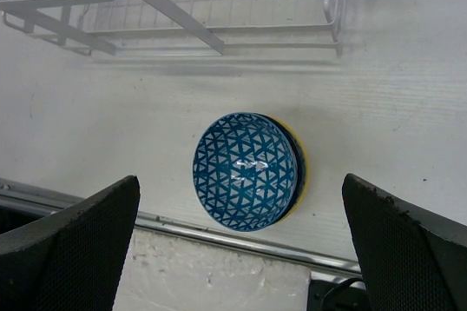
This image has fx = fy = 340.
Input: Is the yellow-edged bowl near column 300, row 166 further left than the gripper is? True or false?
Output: False
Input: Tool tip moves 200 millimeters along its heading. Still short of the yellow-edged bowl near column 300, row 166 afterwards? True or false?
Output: False
